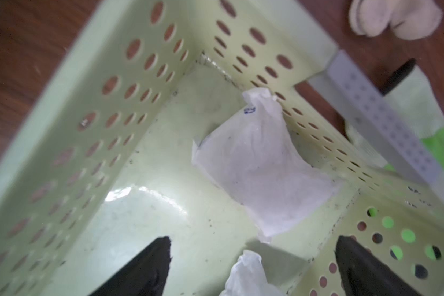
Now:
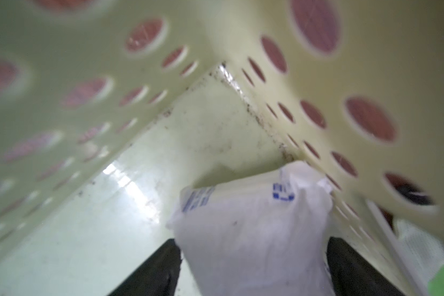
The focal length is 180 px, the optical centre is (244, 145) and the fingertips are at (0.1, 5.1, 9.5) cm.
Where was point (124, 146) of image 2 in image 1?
[151, 122]
